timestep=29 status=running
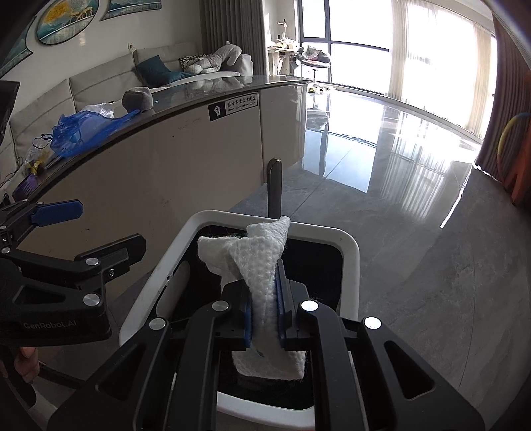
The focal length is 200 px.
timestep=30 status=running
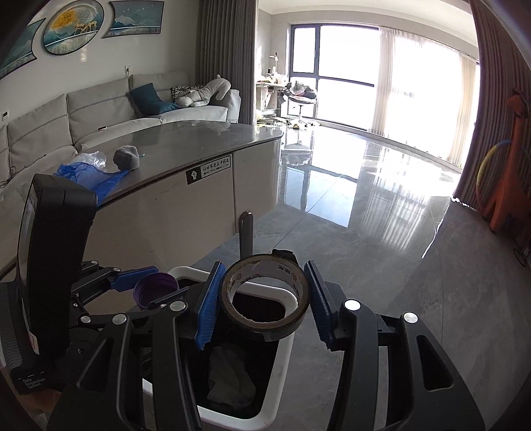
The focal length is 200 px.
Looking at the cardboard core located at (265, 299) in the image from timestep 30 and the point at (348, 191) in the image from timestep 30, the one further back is the point at (348, 191) in the image from timestep 30.
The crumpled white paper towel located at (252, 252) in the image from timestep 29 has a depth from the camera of 10 cm.
